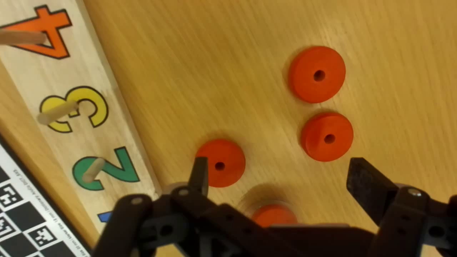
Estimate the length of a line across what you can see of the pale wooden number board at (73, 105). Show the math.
Real size ≈ 4.8 cm
Edges: (37, 121), (118, 87)
Size in pixels = sqrt((118 - 37)^2 + (121 - 87)^2) = 88 px
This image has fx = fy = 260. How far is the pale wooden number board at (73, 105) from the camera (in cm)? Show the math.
Distance = focal length * real size / size in pixels = 260 * 4.8 / 88 = 14.2 cm
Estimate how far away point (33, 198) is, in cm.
18.7
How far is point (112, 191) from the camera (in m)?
0.185
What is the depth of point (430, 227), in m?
0.113
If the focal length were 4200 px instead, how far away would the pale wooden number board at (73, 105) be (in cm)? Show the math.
Distance = focal length * real size / size in pixels = 4200 * 4.8 / 88 = 229.1 cm
